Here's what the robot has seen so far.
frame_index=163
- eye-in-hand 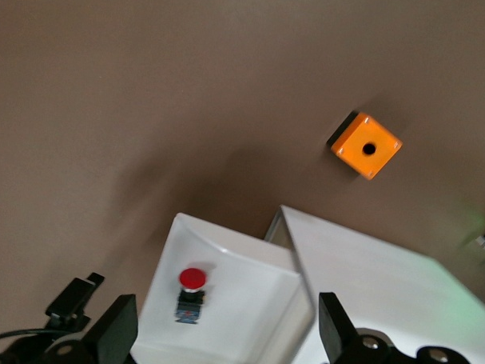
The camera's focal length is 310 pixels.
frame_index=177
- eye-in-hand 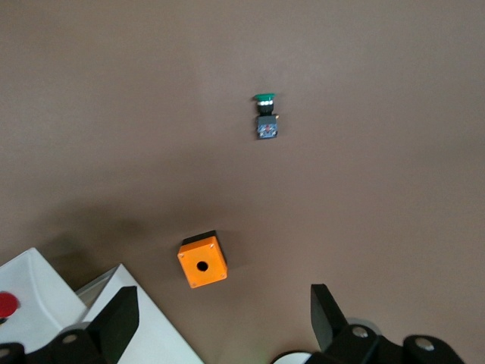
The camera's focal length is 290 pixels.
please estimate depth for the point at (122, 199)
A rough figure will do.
58 centimeters
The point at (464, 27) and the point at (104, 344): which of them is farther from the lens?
the point at (464, 27)
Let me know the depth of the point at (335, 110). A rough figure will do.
54 centimeters
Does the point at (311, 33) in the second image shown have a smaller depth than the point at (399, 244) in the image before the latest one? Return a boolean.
true
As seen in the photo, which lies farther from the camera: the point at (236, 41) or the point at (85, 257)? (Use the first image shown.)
the point at (85, 257)
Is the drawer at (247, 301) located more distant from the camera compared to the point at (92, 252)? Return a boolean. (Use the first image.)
false
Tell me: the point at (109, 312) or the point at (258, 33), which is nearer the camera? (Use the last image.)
the point at (109, 312)
